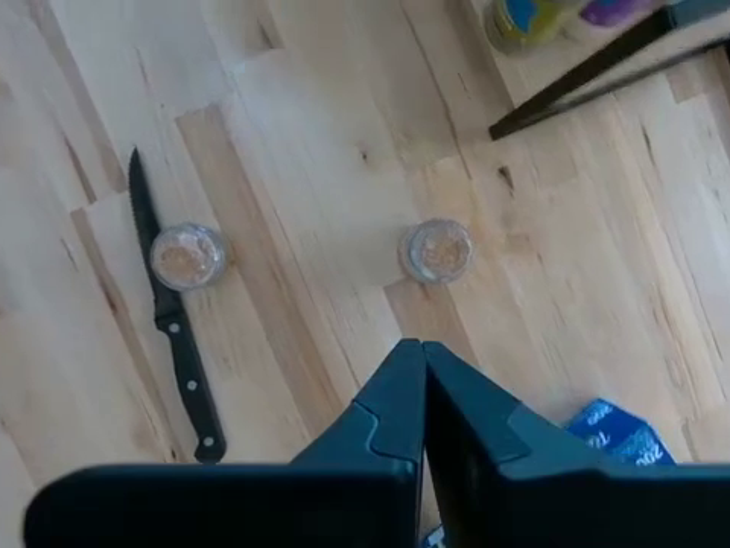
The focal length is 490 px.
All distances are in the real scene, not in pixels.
The distance of the point at (245, 152) from the point at (418, 186) is about 0.122 m.
The distance separating the point at (478, 305) and the point at (304, 187) is roughly 0.149 m.
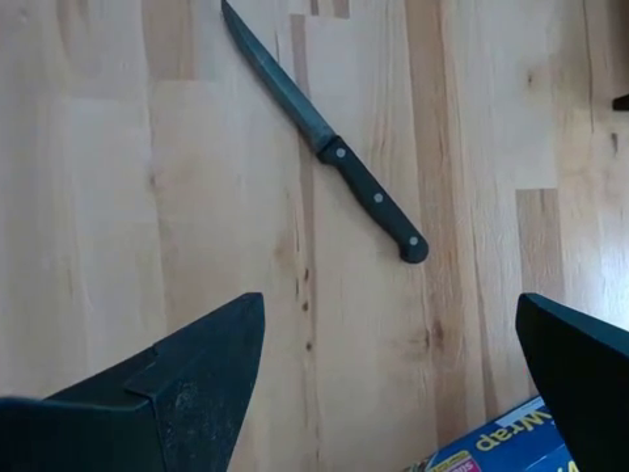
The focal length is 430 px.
The distance of the point at (438, 29) from the point at (282, 154) is about 0.156 m.
The distance separating the point at (627, 272) and the point at (574, 146) is roughly 0.125 m.
